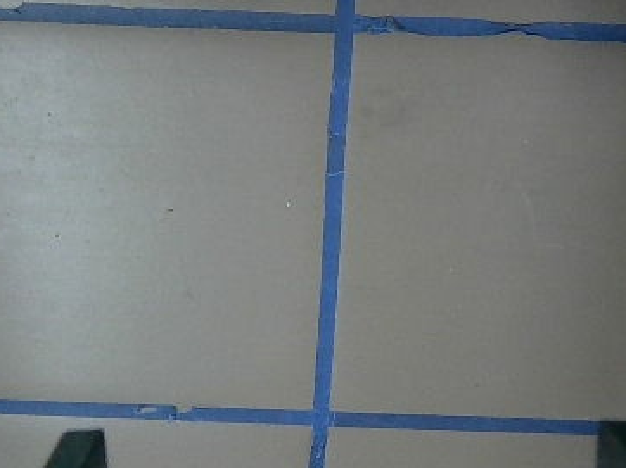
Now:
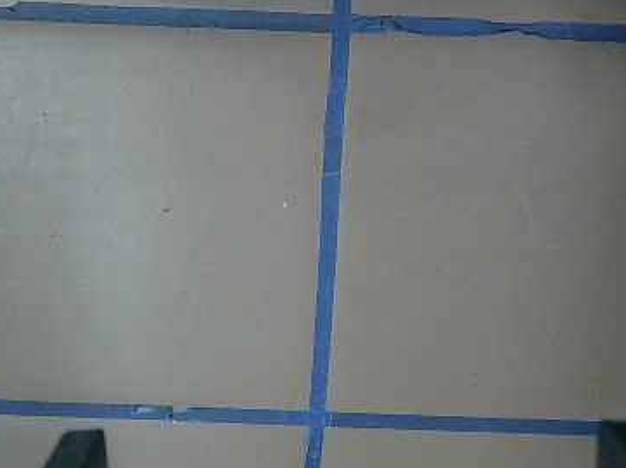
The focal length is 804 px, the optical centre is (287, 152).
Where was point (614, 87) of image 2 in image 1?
[617, 86]
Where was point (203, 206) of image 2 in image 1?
[206, 206]
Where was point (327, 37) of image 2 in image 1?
[330, 37]
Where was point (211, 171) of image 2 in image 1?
[215, 171]
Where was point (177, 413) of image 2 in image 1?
[181, 413]
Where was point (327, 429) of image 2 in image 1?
[330, 428]
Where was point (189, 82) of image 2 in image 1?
[193, 82]
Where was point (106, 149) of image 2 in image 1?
[110, 149]
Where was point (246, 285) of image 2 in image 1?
[250, 285]
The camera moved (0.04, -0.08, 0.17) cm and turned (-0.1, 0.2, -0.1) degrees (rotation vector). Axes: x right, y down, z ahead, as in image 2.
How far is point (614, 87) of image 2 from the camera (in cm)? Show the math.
In image 1: (617, 86)
Lens distortion: small
Corrected for the turn = (617, 86) rotated by (0.1, -0.2, 0.1) degrees = (614, 85)
Disparity in y = 85 - 87 = -2 px, too small to triangulate
Estimated depth ≈ 44.8 cm
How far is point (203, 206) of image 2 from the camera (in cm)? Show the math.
In image 1: (206, 206)
Lens distortion: small
Corrected for the turn = (206, 206) rotated by (0.1, -0.2, 0.1) degrees = (203, 204)
Disparity in y = 204 - 206 = -2 px, too small to triangulate
Estimated depth ≈ 46.4 cm
